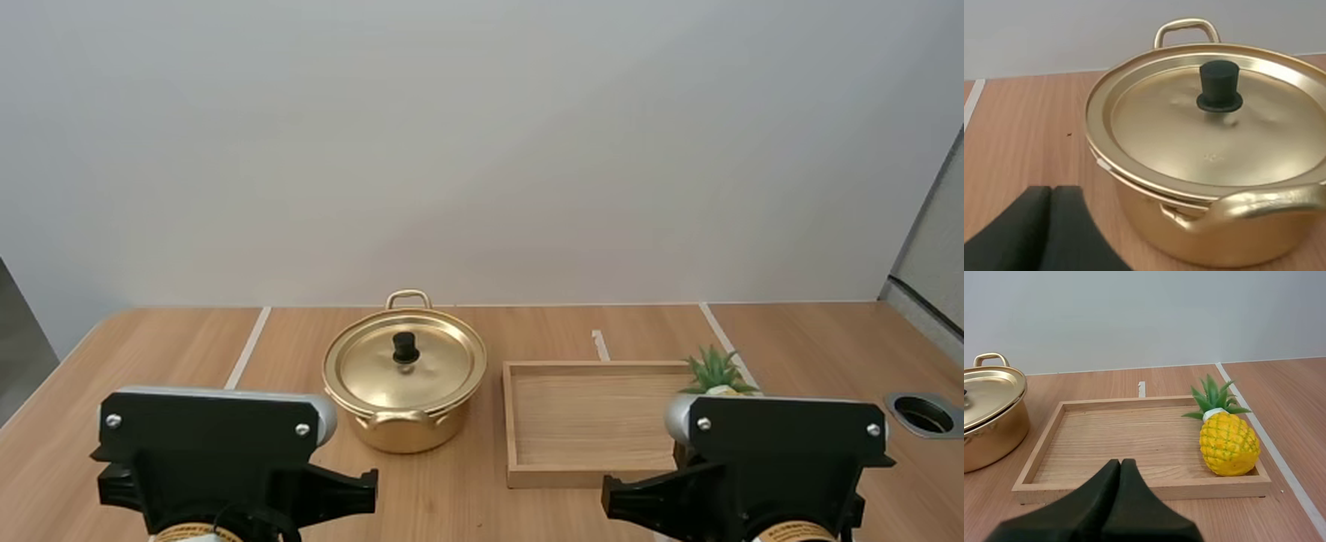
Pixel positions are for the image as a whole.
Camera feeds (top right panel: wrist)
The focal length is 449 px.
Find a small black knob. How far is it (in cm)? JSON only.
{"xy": [1219, 86], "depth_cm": 26.3}
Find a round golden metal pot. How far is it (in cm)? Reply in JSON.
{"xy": [1232, 215], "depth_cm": 19.3}
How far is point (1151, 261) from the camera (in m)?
0.272
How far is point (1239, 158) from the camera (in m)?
0.237
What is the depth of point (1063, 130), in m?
0.402
